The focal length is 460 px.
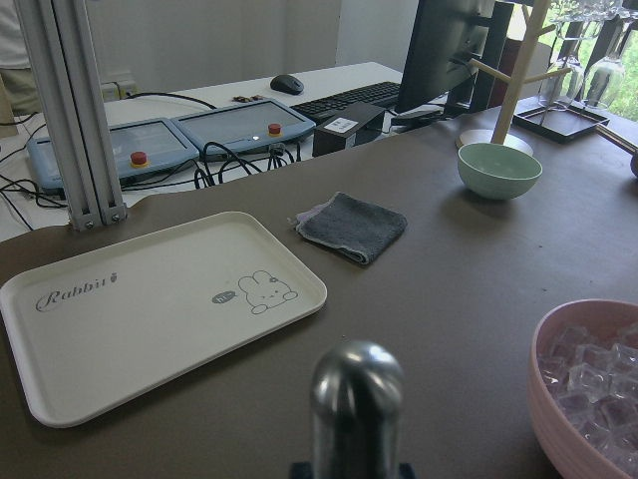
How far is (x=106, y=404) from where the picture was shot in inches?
15.60

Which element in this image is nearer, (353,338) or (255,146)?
(353,338)

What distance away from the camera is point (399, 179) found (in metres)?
0.795

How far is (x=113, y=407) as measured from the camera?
401mm

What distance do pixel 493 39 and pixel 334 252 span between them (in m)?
0.742

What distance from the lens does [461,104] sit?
1.308 metres

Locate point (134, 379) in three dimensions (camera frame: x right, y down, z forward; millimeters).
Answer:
(-172, 127, 429)

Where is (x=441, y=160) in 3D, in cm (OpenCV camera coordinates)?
(22.8, -15.4, 86.9)

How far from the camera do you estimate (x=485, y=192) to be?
73.7 cm

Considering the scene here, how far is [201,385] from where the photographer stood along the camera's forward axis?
431 millimetres

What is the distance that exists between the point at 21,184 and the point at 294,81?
32.64 inches

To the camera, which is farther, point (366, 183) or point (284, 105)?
point (284, 105)

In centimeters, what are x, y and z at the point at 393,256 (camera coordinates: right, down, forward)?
(9.8, 2.0, 61.6)

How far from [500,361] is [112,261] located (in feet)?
1.501

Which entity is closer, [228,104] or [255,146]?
[255,146]

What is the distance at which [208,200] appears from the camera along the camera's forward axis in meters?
0.691

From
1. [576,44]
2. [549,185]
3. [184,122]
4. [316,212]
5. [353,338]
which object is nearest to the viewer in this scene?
[353,338]

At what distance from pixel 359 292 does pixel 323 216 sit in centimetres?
15.4

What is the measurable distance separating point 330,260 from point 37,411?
1.140ft

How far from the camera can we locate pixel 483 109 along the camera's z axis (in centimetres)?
113.7

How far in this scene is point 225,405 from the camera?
41.6cm

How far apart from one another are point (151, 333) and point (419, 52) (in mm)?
735

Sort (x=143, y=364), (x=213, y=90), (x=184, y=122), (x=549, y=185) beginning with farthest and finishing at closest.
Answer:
1. (x=213, y=90)
2. (x=184, y=122)
3. (x=549, y=185)
4. (x=143, y=364)
